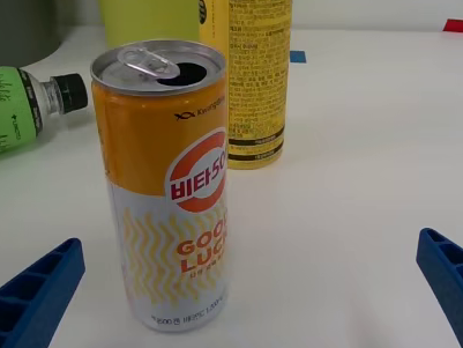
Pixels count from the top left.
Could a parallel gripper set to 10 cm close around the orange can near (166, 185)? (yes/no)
yes
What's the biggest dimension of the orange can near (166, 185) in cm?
14.0 cm
